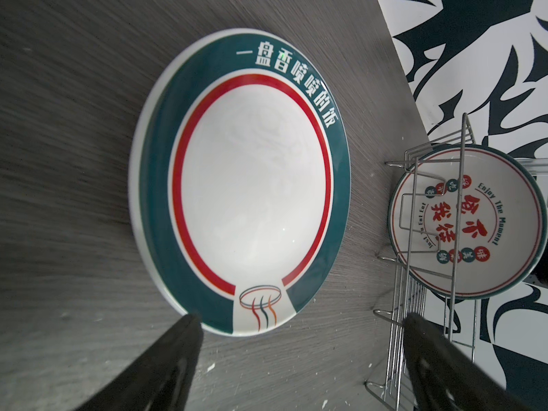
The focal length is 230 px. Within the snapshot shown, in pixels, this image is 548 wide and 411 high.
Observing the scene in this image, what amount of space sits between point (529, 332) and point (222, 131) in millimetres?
845

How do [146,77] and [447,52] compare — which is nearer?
[146,77]

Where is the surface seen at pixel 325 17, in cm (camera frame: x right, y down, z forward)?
(5.5, -18.8, 23.3)

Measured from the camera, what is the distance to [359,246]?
32.4 cm

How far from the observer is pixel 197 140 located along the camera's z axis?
146 millimetres

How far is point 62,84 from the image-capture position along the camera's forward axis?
0.110 m

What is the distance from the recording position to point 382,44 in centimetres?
33.5

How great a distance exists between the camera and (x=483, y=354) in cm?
57.1

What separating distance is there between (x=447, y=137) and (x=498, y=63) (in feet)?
0.828

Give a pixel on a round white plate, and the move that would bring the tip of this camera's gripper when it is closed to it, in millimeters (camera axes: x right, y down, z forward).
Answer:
(247, 185), offset (-29, -62, 80)

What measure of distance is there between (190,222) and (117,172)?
43mm

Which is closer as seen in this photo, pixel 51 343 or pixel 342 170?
pixel 51 343

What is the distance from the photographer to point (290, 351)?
23.2 centimetres

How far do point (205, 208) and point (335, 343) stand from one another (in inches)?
9.69

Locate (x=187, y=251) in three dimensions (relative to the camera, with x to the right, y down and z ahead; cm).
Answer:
(-5.0, 2.5, 14.4)

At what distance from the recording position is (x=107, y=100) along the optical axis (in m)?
0.122

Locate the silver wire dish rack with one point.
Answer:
[462,142]

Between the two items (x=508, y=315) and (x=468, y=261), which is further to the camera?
(x=508, y=315)

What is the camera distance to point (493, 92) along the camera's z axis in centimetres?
43.3
